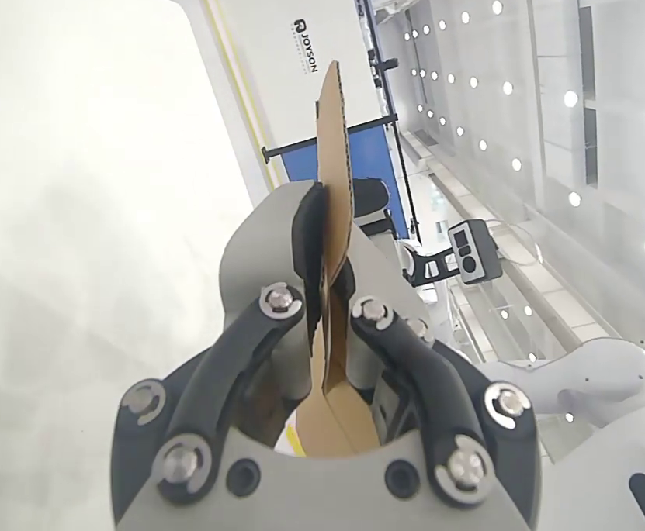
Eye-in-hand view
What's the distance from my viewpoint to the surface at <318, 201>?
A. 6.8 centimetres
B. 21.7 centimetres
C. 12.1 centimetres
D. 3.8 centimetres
C.
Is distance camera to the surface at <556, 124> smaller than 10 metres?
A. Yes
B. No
A.
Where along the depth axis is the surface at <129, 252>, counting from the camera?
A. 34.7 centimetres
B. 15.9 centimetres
A.
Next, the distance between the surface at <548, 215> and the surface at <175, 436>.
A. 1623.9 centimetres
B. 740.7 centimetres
B.
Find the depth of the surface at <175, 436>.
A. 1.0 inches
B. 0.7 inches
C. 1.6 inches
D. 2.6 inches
D.
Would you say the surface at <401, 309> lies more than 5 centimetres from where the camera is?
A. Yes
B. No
A.
